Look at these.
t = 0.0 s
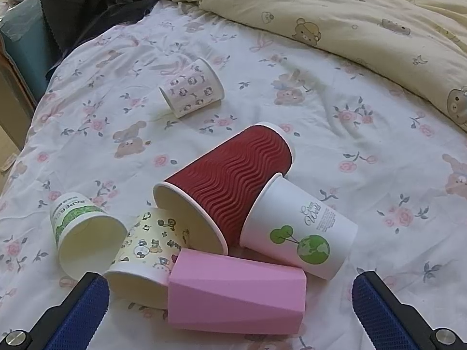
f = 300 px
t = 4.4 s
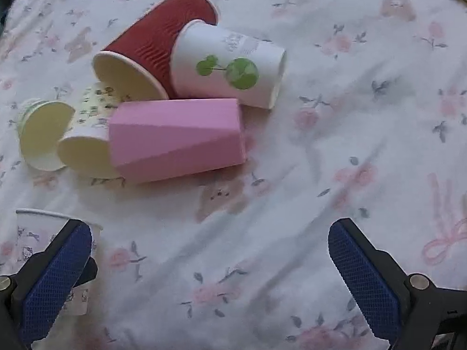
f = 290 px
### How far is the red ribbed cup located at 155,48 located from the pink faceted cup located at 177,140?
0.084 metres.

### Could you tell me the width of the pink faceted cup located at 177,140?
0.057 metres.

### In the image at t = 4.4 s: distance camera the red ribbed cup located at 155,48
0.228 metres.

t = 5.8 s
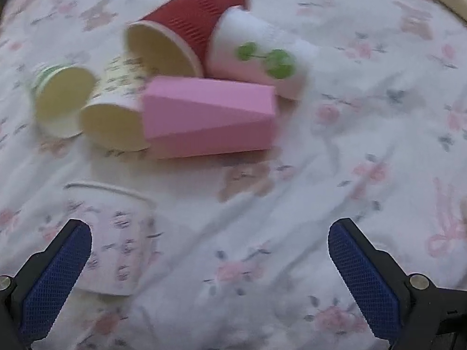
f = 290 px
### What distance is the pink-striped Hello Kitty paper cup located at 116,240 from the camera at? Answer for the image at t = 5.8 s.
0.173 metres.

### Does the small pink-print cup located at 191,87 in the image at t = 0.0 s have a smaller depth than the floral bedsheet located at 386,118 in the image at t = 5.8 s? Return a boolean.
False

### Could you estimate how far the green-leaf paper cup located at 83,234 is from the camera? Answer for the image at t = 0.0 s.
0.237 metres.

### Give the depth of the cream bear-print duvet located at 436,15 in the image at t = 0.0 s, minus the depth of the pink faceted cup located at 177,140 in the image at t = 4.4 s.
0.199 metres.

